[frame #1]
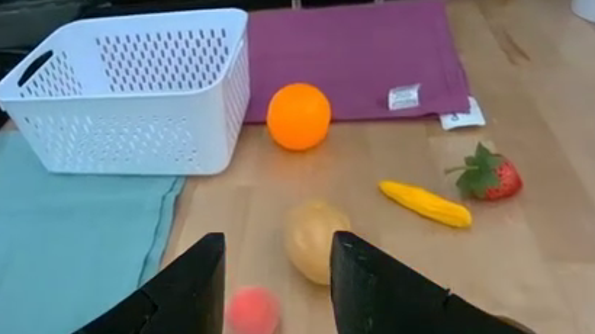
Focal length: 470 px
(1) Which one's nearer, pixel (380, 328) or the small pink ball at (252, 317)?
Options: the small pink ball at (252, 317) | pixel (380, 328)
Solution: pixel (380, 328)
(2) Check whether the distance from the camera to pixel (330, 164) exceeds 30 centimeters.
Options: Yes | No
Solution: Yes
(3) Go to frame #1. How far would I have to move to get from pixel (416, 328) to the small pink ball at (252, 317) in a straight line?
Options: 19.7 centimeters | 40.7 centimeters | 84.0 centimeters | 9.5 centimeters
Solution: 19.7 centimeters
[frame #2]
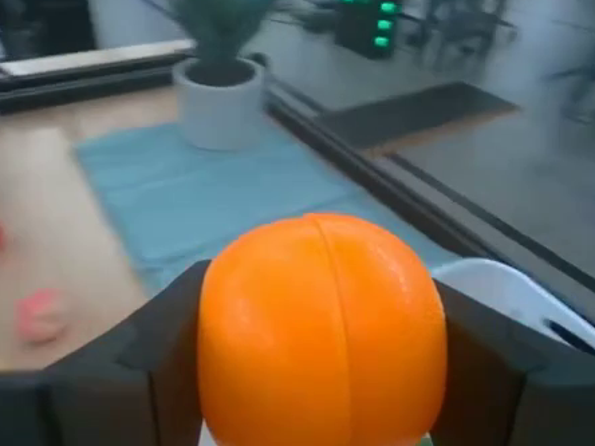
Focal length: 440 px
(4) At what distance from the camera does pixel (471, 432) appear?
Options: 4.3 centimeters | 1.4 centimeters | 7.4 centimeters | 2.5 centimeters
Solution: 7.4 centimeters
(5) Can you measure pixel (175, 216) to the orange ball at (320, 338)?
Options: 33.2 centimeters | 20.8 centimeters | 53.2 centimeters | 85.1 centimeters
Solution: 33.2 centimeters
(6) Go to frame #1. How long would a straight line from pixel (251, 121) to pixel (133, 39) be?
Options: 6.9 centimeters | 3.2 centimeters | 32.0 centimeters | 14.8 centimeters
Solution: 14.8 centimeters
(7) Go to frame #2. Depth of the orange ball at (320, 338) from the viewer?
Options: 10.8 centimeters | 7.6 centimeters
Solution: 7.6 centimeters
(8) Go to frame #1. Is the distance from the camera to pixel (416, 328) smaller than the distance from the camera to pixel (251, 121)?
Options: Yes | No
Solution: Yes
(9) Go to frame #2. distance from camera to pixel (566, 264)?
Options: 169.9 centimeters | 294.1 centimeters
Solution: 169.9 centimeters
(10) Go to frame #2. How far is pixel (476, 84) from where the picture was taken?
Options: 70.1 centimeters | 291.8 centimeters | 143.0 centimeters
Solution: 291.8 centimeters
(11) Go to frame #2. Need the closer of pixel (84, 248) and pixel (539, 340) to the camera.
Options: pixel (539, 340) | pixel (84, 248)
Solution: pixel (539, 340)
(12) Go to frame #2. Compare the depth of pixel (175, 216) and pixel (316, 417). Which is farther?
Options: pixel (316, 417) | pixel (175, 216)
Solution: pixel (175, 216)
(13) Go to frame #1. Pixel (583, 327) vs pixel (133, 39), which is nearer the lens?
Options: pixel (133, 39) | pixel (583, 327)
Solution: pixel (583, 327)
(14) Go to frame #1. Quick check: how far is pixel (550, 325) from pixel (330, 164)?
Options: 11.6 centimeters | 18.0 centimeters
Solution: 18.0 centimeters
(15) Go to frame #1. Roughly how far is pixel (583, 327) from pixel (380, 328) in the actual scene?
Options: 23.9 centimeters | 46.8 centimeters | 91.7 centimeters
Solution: 23.9 centimeters
